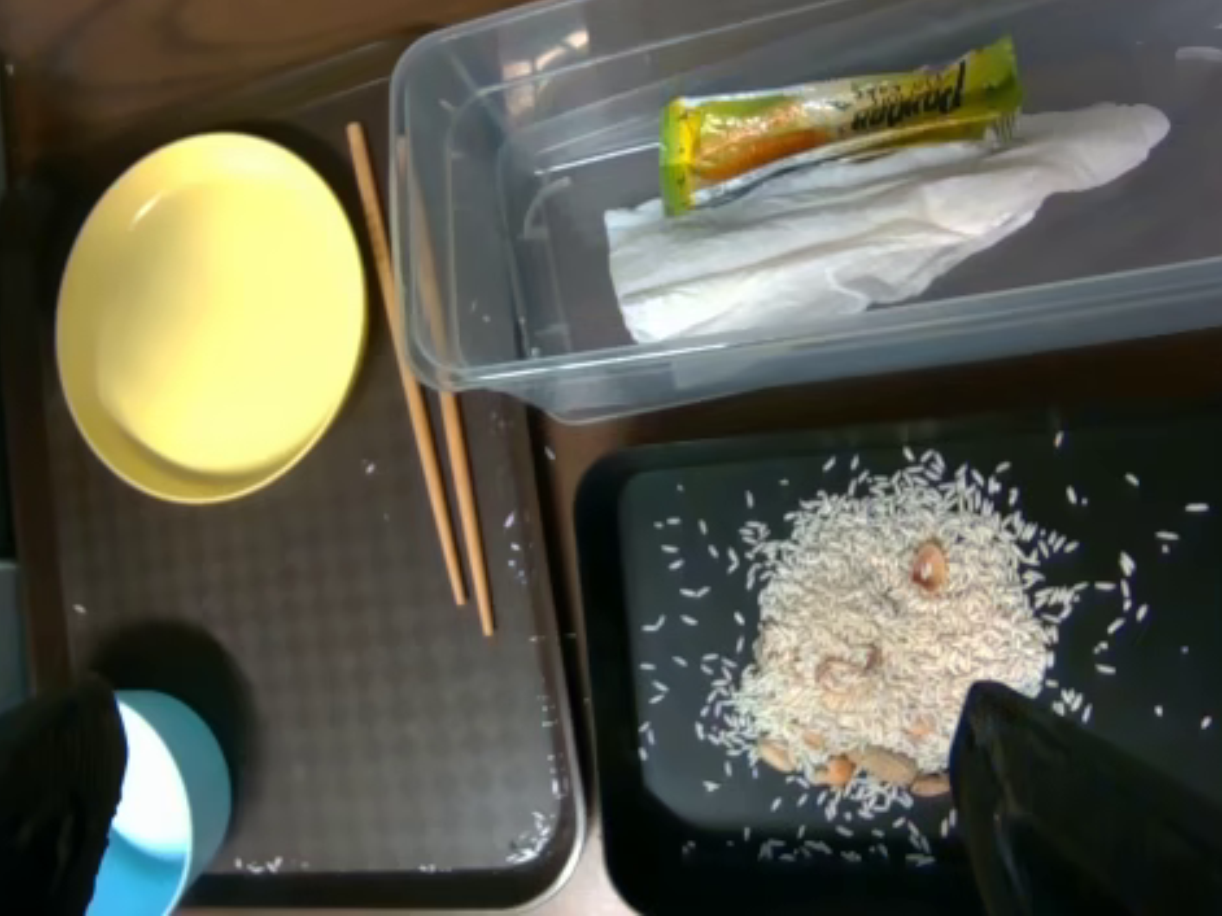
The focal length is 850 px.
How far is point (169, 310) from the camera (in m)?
0.447
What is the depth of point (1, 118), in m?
0.496
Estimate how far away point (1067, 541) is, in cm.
31.4
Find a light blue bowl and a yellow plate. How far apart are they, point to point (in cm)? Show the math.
Light blue bowl: pixel (190, 816), depth: about 37.3 cm
Yellow plate: pixel (214, 297), depth: about 44.0 cm
Difference across the image: about 24.3 cm
Depth difference = 44.0 - 37.3 = 6.7 cm
Straight-line distance = sqrt(difference across the image^2 + depth difference^2) = sqrt(24.3^2 + 6.7^2) = 25.2 cm
